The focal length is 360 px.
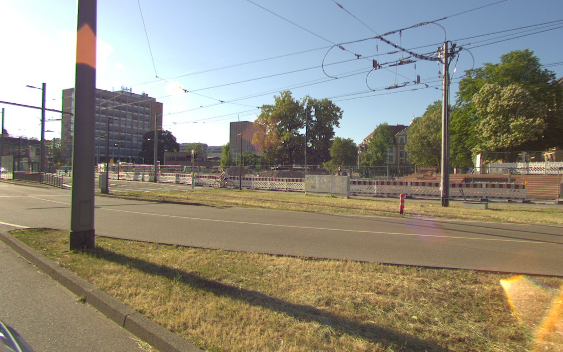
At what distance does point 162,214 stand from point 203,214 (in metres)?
1.34

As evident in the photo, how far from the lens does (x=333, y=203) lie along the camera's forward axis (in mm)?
18638

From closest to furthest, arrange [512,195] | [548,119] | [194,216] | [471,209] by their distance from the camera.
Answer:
[194,216] → [471,209] → [512,195] → [548,119]

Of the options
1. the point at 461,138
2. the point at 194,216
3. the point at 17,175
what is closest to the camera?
the point at 194,216

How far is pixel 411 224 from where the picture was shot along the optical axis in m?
10.9

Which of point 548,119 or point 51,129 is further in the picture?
point 548,119

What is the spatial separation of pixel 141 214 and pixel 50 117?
91.2 feet

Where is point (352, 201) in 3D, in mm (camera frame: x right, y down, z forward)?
(3984, 1368, 19861)

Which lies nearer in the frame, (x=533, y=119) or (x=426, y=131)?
(x=533, y=119)

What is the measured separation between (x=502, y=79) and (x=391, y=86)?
42476 millimetres

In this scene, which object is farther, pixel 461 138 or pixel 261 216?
pixel 461 138

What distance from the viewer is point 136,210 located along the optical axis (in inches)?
507

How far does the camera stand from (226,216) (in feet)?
38.9

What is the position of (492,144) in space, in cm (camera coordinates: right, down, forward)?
(2570, -367, 4233)

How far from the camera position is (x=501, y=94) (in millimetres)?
43062

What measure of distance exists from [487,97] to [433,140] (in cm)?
2911

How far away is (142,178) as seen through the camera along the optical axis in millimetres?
45569

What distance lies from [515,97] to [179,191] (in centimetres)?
3957

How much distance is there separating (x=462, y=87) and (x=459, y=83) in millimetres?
1283

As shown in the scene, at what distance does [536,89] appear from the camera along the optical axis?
4409 centimetres

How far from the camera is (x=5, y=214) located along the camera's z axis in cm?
1082

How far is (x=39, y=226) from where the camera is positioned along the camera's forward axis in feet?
26.8

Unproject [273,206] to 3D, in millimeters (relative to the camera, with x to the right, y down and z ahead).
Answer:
(-360, 1320, 16294)
